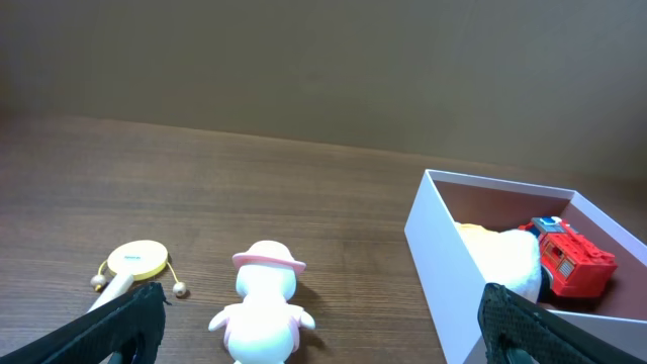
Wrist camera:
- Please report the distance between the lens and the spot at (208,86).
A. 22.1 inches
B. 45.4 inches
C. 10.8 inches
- A
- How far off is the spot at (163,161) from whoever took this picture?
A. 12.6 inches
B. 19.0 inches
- B
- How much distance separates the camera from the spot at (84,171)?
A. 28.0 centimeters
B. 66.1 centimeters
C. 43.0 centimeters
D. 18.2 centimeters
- C
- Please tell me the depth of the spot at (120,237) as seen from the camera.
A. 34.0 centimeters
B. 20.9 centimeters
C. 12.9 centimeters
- A
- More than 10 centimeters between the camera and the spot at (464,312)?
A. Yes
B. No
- A
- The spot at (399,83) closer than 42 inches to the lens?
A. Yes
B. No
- A
